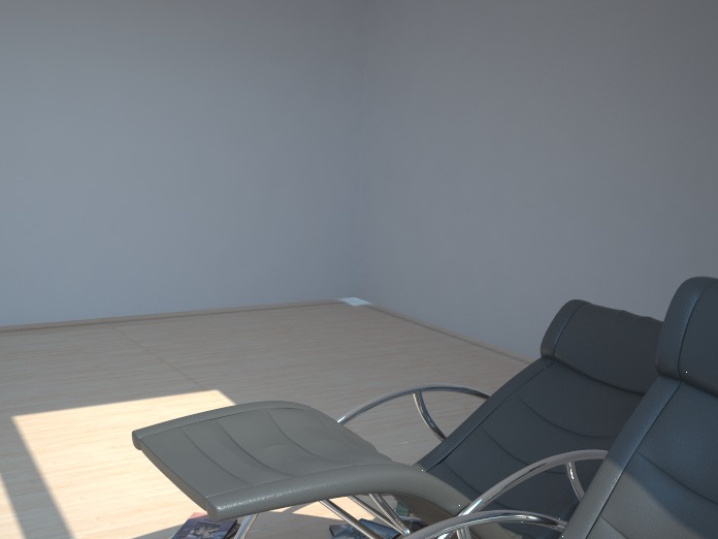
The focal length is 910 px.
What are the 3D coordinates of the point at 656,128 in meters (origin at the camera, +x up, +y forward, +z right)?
(0.81, 5.49, 1.72)

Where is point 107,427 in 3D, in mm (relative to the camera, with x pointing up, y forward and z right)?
(-829, 4687, -1315)

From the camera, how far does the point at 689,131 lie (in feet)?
17.4

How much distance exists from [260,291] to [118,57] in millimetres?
2216

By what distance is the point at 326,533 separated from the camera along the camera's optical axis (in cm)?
365

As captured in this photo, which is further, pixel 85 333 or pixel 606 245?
pixel 85 333

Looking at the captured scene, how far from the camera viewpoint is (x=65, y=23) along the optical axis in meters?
6.45

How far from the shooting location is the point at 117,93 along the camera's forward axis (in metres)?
6.74

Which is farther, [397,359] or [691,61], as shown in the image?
[397,359]

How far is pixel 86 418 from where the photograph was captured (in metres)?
4.81

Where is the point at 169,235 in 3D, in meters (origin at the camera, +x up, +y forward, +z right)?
(0.26, 7.15, -1.49)

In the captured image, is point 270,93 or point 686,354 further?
point 270,93

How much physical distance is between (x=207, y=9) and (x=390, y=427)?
3764 mm

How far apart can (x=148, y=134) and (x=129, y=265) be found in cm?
101

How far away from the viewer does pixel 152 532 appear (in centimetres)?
355

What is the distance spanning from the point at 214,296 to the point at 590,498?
5330 millimetres

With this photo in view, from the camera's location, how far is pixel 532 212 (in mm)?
6353

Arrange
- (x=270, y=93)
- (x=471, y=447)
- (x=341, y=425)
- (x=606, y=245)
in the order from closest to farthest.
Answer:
(x=341, y=425)
(x=471, y=447)
(x=606, y=245)
(x=270, y=93)

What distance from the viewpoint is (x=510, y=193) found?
6.53 meters

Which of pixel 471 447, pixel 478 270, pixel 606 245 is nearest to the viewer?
pixel 471 447

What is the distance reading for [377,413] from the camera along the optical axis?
17.0ft

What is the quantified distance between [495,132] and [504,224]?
2.15 feet

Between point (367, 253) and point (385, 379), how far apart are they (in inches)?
91.8
